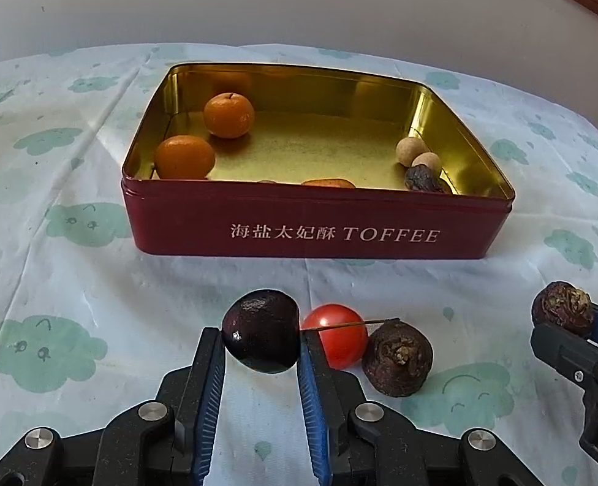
A string stretched from the spot at (374, 247) to the spot at (469, 358) would measure 8 cm.
Of the spot at (374, 247) and the spot at (149, 349), nearest the camera position is the spot at (149, 349).
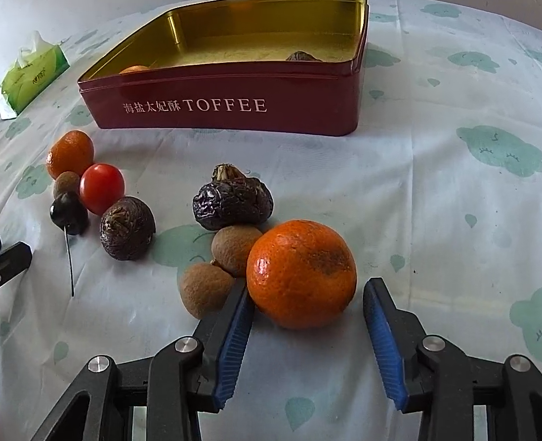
A string stretched from the spot at (390, 151) to the spot at (240, 338) would measure 14 cm.
Of the spot at (133, 260) and the spot at (432, 306), nearest the camera position is the spot at (432, 306).
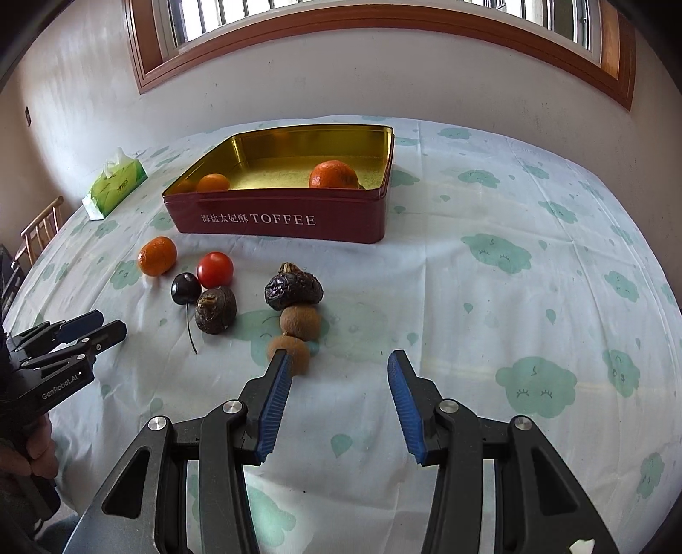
A string stretched from the spot at (388, 287) to the spot at (315, 460) would measure 12 cm.
Of the spot at (160, 428) and the spot at (315, 460), nearest the camera position is the spot at (160, 428).
